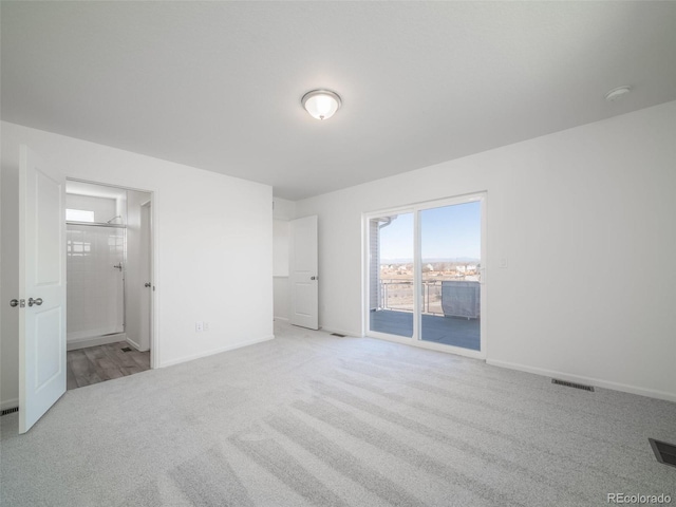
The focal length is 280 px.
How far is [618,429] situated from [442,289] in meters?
2.12

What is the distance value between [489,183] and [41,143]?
475 centimetres

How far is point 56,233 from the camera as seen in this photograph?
257 cm

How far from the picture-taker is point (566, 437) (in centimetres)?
191

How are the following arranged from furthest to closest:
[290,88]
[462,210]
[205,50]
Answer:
[462,210] > [290,88] > [205,50]

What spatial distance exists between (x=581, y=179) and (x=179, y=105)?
3.81 m

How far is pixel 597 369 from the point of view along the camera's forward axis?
8.76ft

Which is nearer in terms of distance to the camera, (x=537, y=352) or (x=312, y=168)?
(x=537, y=352)

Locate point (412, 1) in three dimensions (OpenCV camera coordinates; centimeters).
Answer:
(38, -129, 142)

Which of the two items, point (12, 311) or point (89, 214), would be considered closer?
point (12, 311)

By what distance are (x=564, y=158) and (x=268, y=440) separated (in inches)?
147

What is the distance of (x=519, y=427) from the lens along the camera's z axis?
2.03 m

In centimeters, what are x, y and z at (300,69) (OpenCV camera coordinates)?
(-25, -125, 188)

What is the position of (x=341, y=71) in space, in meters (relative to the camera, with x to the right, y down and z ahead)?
(0.03, -1.25, 1.91)

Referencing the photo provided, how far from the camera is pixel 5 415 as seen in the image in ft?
7.58

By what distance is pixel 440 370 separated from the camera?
3.13m

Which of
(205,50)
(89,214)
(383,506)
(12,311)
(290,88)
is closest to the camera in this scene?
(383,506)

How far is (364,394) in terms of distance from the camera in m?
2.57

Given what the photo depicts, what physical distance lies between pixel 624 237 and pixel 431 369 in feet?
7.36

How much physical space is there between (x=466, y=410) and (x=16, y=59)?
4020 millimetres

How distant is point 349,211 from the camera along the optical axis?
4.84 metres

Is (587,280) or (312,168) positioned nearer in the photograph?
(587,280)

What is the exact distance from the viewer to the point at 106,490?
4.93ft
